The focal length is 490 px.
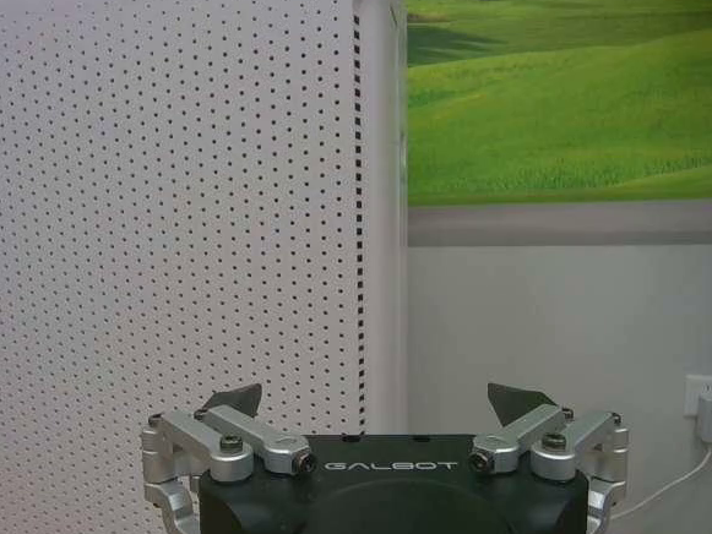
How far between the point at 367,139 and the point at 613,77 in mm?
659

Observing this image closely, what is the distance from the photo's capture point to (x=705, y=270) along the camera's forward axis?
36.04 inches

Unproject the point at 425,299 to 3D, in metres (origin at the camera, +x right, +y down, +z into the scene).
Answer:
(0.146, 0.070, 1.028)

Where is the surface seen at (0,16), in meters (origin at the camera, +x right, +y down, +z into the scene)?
(-0.405, -0.286, 0.552)

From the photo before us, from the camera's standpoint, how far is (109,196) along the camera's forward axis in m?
0.55

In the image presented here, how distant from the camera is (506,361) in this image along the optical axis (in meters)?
1.01

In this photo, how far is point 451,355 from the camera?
3.381 ft

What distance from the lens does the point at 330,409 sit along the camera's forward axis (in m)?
0.52

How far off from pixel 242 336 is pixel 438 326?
58.0 centimetres

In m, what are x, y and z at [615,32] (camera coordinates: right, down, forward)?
(0.477, -0.432, 0.902)

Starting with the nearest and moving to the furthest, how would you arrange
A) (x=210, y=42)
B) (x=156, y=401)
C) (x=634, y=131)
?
(x=210, y=42) → (x=156, y=401) → (x=634, y=131)

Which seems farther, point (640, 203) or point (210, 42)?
point (640, 203)

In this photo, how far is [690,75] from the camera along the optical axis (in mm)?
886

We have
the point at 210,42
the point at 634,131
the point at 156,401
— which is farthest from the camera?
the point at 634,131

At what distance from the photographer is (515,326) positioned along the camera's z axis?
1.00 metres

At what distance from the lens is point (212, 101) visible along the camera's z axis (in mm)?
515

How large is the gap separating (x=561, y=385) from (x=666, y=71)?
625 mm

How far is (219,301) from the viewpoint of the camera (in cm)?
53.8

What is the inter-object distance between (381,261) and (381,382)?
0.14 meters

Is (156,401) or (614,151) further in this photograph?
(614,151)

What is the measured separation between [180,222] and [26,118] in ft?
0.75

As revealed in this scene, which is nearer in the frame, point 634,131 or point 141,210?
point 141,210

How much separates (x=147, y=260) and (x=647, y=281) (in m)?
0.89
